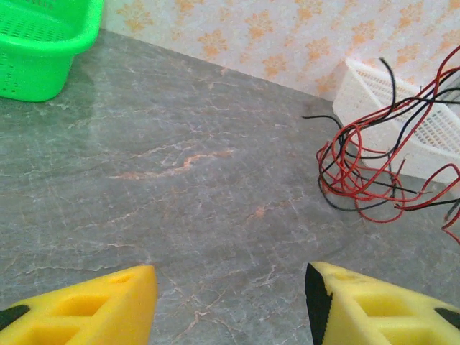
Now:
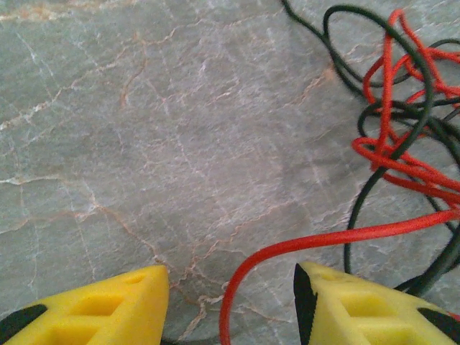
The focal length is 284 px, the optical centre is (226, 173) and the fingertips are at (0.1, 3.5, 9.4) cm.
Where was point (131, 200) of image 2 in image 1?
[165, 260]
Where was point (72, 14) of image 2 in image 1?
[145, 177]
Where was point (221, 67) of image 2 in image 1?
[208, 205]
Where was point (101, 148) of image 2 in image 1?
[154, 235]
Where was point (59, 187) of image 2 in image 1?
[134, 250]
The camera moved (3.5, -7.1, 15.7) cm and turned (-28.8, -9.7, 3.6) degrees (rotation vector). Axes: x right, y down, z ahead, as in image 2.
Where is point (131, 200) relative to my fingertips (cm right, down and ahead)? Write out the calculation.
Same point in image 1: (165, 260)
Lens distortion: small
With the camera's turn undone = (165, 260) rotated by (28.8, 9.7, -3.6) degrees = (217, 115)
Disparity in x = 217 - 131 = 86 px
Pixels from centre = 217 - 226 = -9 px
Depth = (focal length * move right - pixels from centre * move ahead) / disparity = (284 * 3.5 - (-9) * 15.7) / 86 = (994 - (-141.3)) / 86 = 1135.3 / 86 = 13.2 cm
Right of the camera = (x - centre x) * depth / focal length = (131 - 226) * 13.2 / 284 = -4.4 cm
Down from the camera = (y - centre y) * depth / focal length = (200 - 173) * 13.2 / 284 = 1.3 cm
Offset = (right, down, depth) - fingertips = (-4.4, 1.3, 13.2) - (0.1, 3.5, 9.4) = (-4.5, -2.2, 3.8) cm
Would closing now pinch that exact spot? no
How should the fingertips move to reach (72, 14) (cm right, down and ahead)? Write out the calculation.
Same point in image 1: (145, 177)
Lens distortion: small
With the camera's turn undone = (145, 177) rotated by (28.8, 9.7, -3.6) degrees = (185, 29)
Disparity in x = 185 - 72 = 113 px
Pixels from centre = 185 - 226 = -41 px
Depth = (focal length * move right - pixels from centre * move ahead) / disparity = (284 * 3.5 - (-41) * 15.7) / 113 = (994 - (-643.7)) / 113 = 1637.7 / 113 = 14.5 cm
Right of the camera ~ -8.0 cm
Down from the camera ~ -8.2 cm
Offset = (right, down, depth) - fingertips = (-8.0, -8.2, 14.5) - (0.1, 3.5, 9.4) = (-8.1, -11.7, 5.1) cm
Would closing now pinch that exact spot? no
